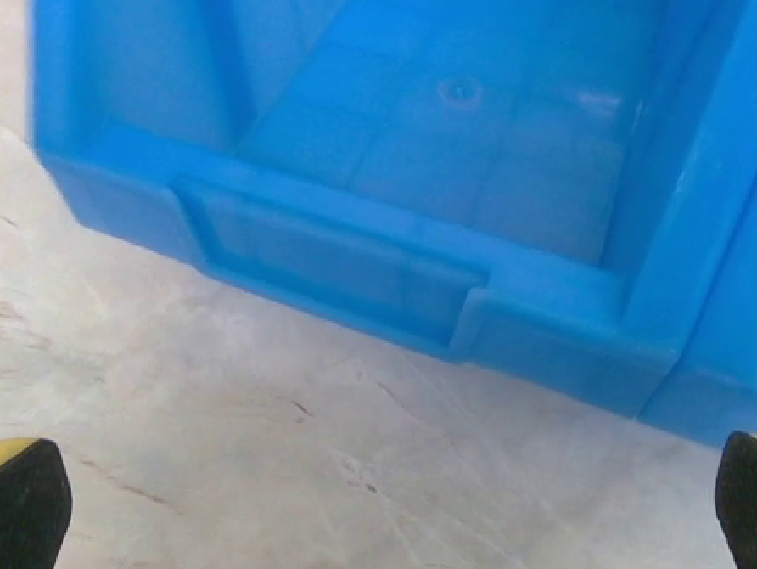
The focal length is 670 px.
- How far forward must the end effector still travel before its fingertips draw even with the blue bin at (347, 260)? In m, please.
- The blue bin at (347, 260) is 0.06m ahead.
